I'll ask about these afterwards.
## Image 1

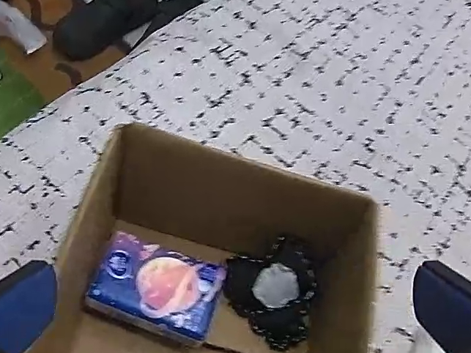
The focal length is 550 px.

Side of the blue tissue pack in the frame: left.
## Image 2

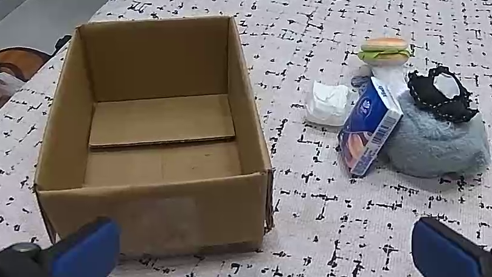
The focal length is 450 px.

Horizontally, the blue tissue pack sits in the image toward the right.
